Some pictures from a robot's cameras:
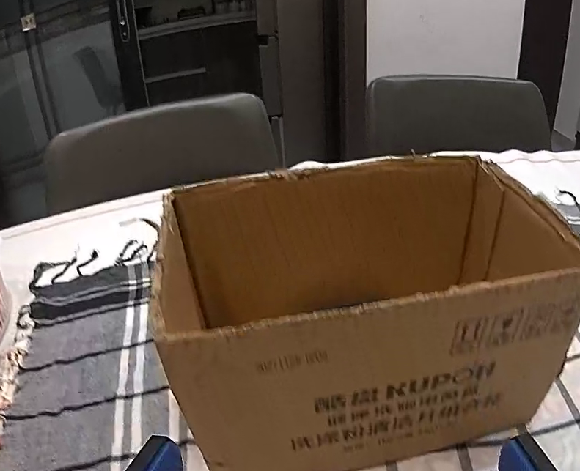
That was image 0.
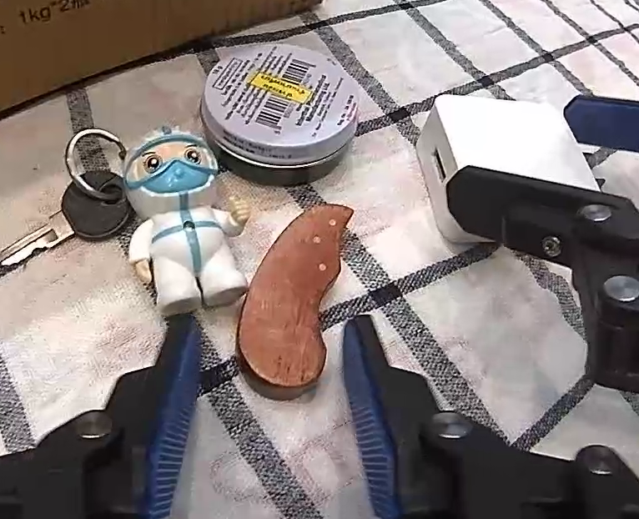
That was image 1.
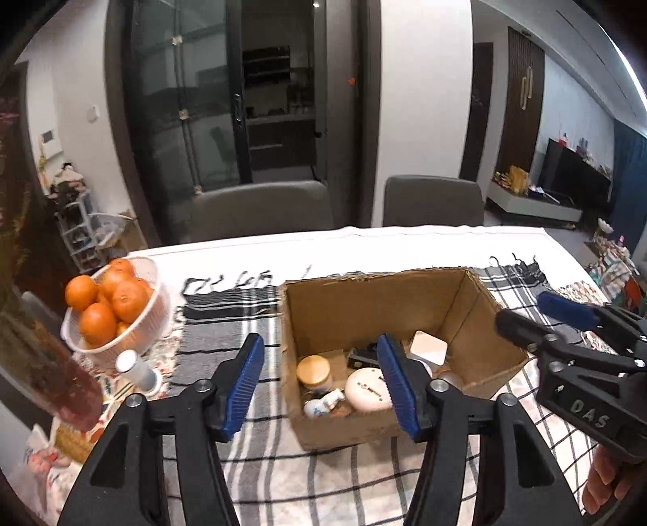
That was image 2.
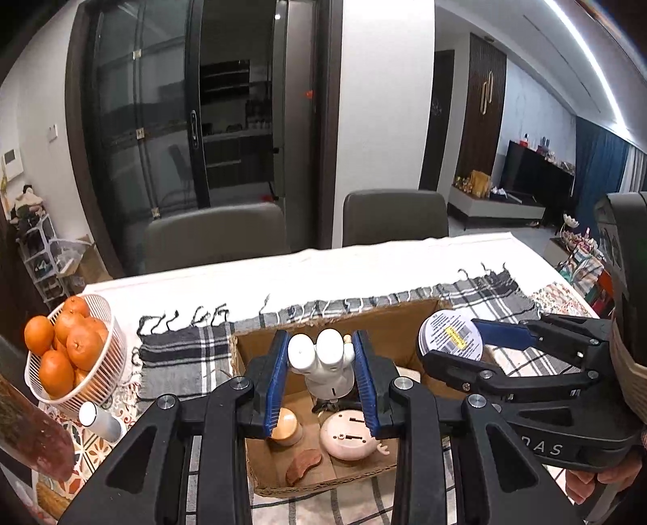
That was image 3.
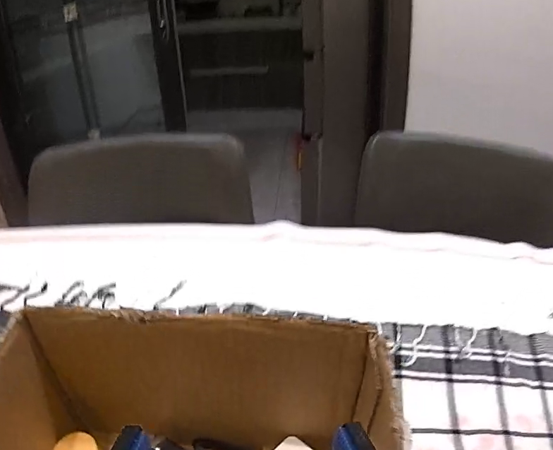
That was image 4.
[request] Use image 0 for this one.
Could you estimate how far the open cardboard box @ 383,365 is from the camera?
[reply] 21 cm
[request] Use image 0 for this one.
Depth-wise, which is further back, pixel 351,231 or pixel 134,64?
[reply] pixel 134,64
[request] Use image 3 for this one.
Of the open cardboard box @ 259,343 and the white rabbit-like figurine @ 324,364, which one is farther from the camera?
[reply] the open cardboard box
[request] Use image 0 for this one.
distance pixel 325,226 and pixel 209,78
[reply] 317 cm
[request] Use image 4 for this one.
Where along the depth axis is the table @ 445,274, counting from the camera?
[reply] 52 cm
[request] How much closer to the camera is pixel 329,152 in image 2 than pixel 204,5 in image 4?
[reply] 173 cm
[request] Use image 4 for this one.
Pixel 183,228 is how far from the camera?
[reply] 61 cm
